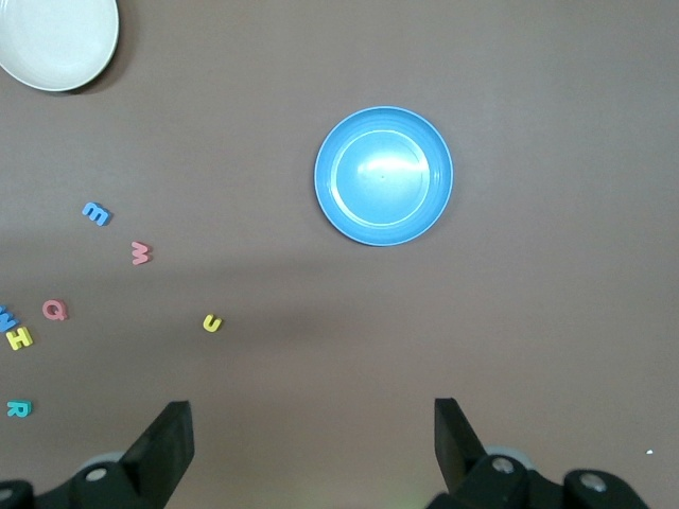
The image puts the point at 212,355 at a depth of 0.657 m.
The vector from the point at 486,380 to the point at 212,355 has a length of 0.437 m.
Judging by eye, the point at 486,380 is 0.647 m from the camera.
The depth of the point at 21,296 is 0.654 m.
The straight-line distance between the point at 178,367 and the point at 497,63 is 0.669 m.
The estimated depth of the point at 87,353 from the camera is 0.664 m.
